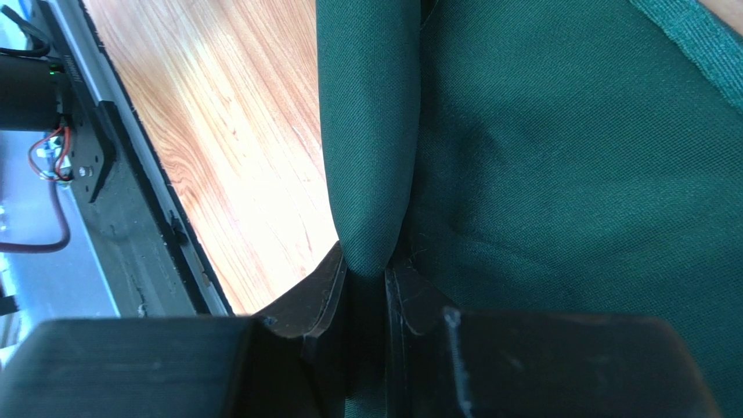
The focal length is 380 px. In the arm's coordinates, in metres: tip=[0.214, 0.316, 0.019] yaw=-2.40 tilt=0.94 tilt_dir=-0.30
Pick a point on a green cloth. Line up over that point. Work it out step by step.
Green cloth: at (532, 132)
Where the gripper would land: (377, 247)
Offset right in the picture: about 0.060 m
Offset up in the picture: about 0.044 m
Picture right, in the arm's axes = (cos(yaw), sin(yaw)) = (cos(-2.40), sin(-2.40)) = (-0.737, -0.675)
Picture up, in the arm's axes = (-sin(yaw), cos(yaw)) = (0.675, -0.737)
Move = offset right * picture right + offset up * picture up = 0.060 * (-0.737, -0.675) + 0.044 * (0.675, -0.737) = (-0.015, -0.073) m
Goal = tip + move = (0.214, 0.316) + (-0.015, -0.073) = (0.199, 0.243) m
Length of the move = sqrt((-0.015)^2 + (-0.073)^2) = 0.075 m
Already lined up (within 0.02 m)? 0.075 >= 0.02, so no
